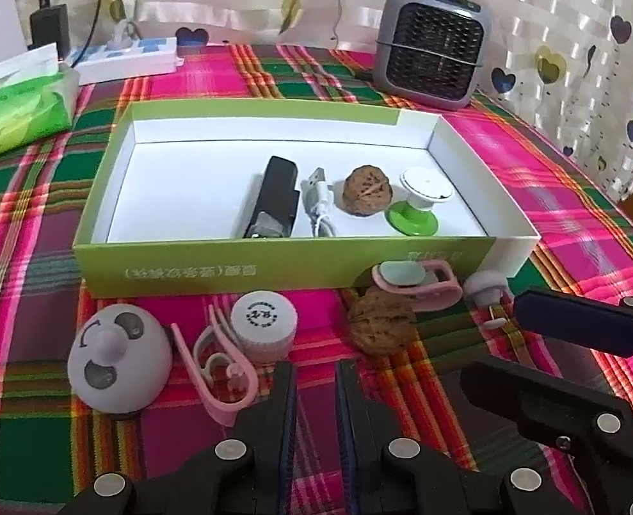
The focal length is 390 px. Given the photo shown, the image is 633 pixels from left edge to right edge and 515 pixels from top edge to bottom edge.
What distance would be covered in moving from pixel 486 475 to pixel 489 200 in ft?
0.69

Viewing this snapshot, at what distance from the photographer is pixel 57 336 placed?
14.9 centimetres

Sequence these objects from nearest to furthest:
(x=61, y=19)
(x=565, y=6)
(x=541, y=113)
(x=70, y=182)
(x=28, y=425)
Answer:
(x=28, y=425) < (x=70, y=182) < (x=61, y=19) < (x=565, y=6) < (x=541, y=113)

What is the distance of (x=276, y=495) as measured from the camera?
0.07 metres

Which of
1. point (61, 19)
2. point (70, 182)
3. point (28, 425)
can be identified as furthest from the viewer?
point (61, 19)

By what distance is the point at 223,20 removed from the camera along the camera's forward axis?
44.8 cm

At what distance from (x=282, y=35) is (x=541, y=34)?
18.12 inches

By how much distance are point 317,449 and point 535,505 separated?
9.6cm

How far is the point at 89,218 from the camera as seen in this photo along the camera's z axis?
0.16 meters

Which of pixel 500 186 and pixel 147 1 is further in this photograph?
pixel 147 1

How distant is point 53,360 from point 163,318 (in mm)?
56

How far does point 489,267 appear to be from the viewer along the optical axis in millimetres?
209

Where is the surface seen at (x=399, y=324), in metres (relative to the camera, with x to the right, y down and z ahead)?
(0.035, 0.028, 0.161)

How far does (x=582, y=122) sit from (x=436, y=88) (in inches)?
24.65

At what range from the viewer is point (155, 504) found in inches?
2.44

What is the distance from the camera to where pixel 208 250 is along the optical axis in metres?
0.16

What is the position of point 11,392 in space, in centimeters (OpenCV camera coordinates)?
(-13.2, 5.7, 12.5)

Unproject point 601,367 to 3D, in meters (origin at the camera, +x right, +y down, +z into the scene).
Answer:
(0.171, 0.064, 0.185)

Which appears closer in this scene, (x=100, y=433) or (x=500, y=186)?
(x=100, y=433)

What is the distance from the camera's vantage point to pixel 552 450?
145 millimetres

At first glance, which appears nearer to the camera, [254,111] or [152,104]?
[152,104]

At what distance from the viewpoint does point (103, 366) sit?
0.13 meters

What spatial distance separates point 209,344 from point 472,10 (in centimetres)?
39.8
